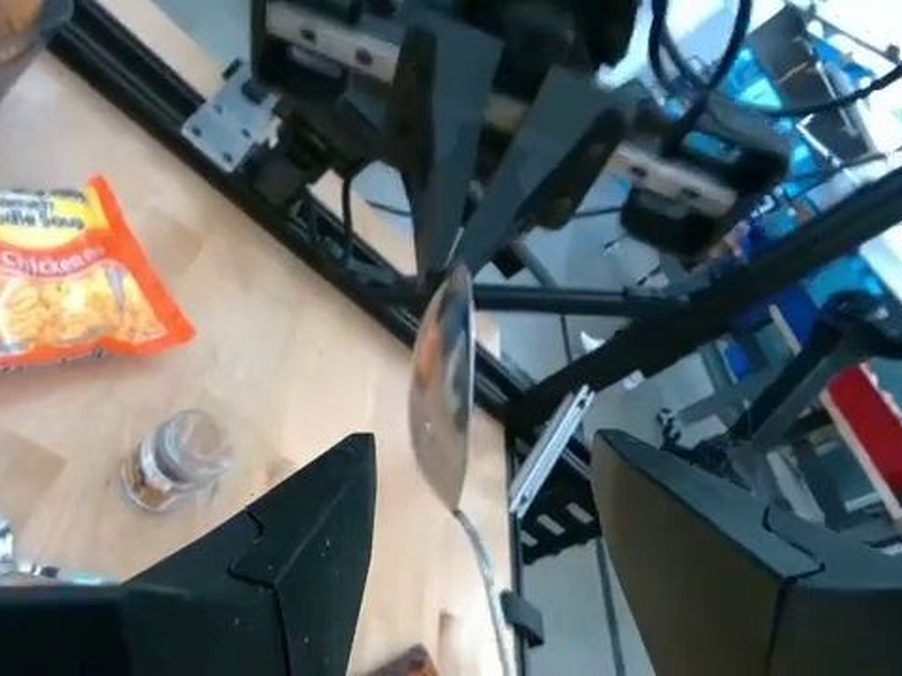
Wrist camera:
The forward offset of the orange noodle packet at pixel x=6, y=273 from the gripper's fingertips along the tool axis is 7.7 inches.
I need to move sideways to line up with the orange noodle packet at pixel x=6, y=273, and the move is 8.6 inches left.
